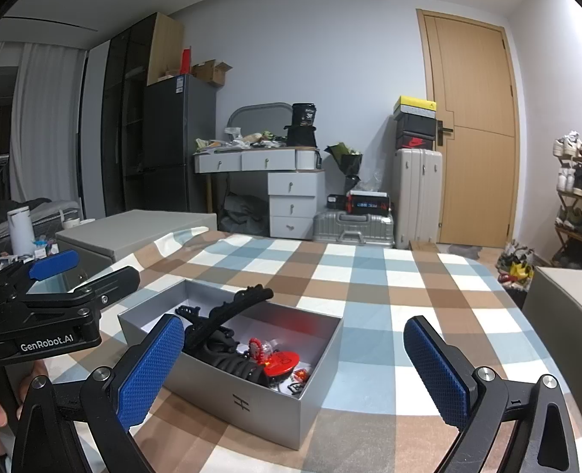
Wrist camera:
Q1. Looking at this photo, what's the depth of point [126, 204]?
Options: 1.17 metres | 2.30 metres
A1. 2.30 metres

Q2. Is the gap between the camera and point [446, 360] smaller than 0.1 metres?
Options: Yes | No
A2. Yes

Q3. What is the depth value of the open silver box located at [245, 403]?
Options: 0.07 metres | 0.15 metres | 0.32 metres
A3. 0.15 metres

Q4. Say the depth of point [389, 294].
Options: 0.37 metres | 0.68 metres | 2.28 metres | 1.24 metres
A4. 0.37 metres

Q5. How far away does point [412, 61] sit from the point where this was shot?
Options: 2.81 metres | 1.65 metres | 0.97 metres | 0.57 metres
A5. 1.65 metres

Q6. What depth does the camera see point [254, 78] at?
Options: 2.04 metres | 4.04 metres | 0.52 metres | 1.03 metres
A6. 2.04 metres

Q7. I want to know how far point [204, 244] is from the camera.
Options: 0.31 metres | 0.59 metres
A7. 0.59 metres

